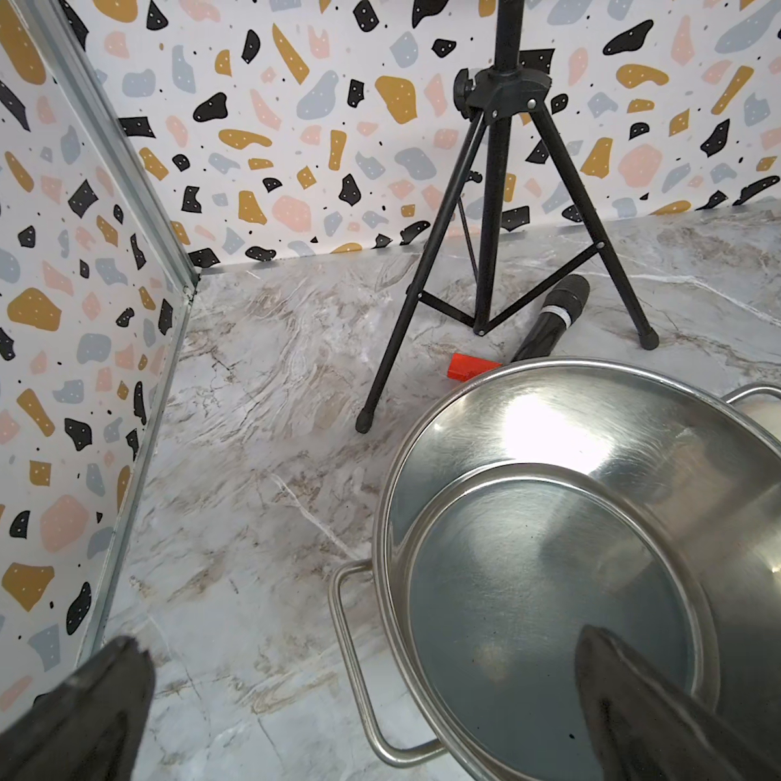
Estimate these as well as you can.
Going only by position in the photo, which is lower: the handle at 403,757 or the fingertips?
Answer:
the handle at 403,757
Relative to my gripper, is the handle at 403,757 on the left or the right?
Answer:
right
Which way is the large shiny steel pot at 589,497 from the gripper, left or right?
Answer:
right
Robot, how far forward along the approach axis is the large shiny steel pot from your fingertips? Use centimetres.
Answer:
28.2
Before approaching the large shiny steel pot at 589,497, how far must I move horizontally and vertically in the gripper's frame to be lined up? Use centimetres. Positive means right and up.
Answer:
(22.1, -18.0)
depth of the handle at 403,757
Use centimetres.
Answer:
21.4
